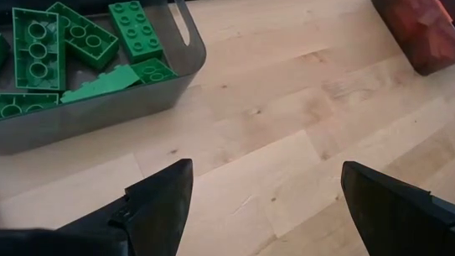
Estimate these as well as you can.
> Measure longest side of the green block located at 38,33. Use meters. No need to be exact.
0.07 m
